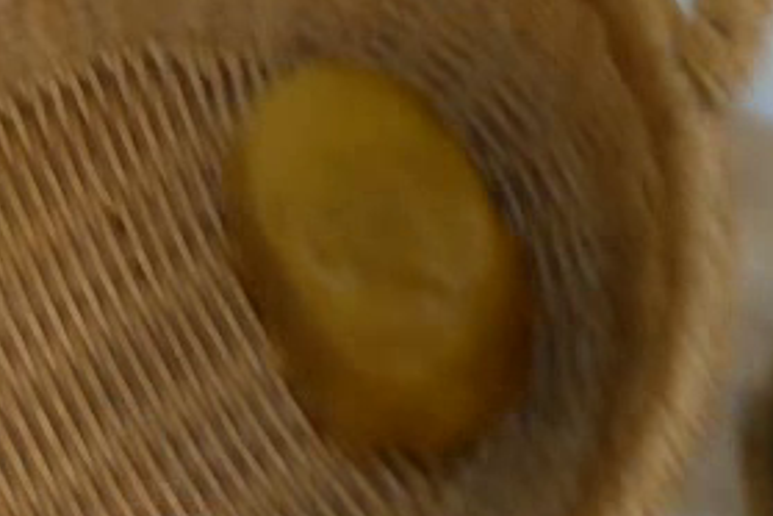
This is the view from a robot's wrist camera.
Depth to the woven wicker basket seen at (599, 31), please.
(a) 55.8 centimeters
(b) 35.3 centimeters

(b)

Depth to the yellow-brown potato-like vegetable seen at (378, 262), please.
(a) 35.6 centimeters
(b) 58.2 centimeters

(a)

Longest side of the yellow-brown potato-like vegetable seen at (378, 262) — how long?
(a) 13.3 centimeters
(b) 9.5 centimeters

(b)

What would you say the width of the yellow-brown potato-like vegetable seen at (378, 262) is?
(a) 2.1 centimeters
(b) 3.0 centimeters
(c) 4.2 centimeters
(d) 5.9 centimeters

(d)

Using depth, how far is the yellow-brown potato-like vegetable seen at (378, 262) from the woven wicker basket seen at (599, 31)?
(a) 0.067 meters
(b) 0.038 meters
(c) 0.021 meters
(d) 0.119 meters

(a)

